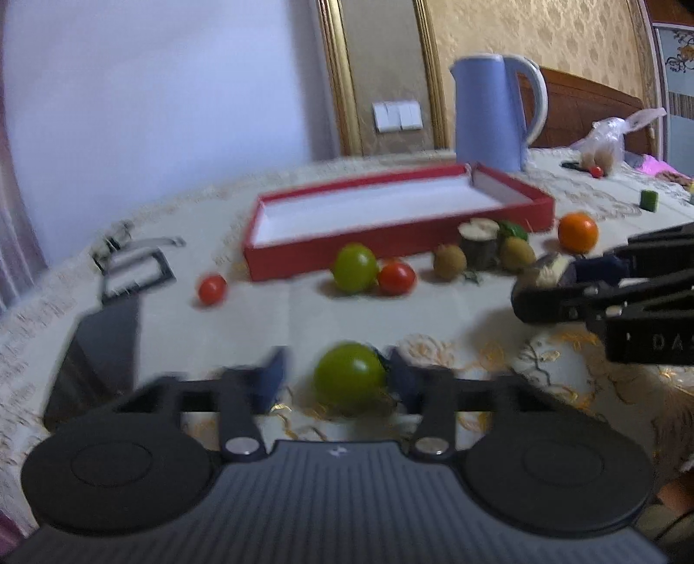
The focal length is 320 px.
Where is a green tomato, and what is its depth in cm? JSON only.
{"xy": [355, 269], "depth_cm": 22.7}
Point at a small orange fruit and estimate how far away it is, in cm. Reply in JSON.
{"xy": [577, 231], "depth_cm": 22.9}
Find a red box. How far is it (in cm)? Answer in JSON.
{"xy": [314, 216], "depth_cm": 40.7}
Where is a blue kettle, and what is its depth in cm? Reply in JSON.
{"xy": [492, 134], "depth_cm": 50.1}
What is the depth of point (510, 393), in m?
0.078
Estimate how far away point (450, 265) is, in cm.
22.9
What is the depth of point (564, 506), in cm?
3.4
